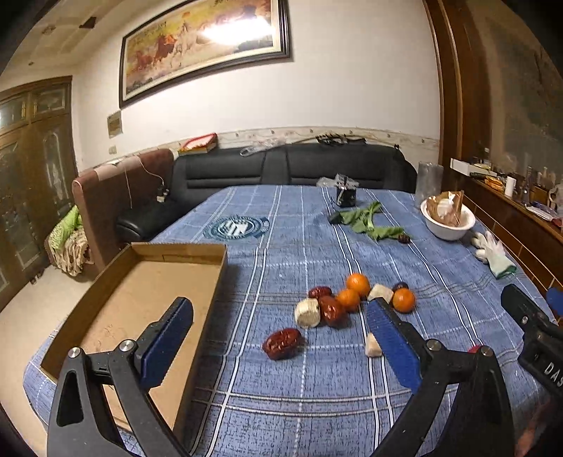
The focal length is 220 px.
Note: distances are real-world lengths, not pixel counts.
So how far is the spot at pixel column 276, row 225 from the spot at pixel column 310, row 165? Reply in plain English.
The 3D distance between the spot at pixel column 276, row 225 and the spot at pixel column 310, row 165 comes to 0.98 m.
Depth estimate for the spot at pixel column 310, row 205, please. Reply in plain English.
The camera's distance to the spot at pixel column 310, row 205 comes out to 0.61 m.
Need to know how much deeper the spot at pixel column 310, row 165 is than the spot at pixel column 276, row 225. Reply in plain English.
The distance from the camera to the spot at pixel column 310, row 165 exceeds that to the spot at pixel column 276, row 225 by 0.85 m.
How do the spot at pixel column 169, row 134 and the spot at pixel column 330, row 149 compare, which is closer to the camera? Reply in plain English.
Looking at the spot at pixel column 169, row 134 and the spot at pixel column 330, row 149, what sits nearer the lens is the spot at pixel column 330, row 149.
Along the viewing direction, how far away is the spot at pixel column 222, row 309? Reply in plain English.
Looking through the camera, the spot at pixel column 222, row 309 is about 0.27 m away.
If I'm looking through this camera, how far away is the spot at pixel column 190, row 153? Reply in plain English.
The scene depth at the spot at pixel column 190, row 153 is 1.55 m.
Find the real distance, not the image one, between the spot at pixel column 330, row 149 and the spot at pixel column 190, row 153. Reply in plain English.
The Euclidean distance from the spot at pixel column 330, row 149 to the spot at pixel column 190, row 153 measures 1.09 m.
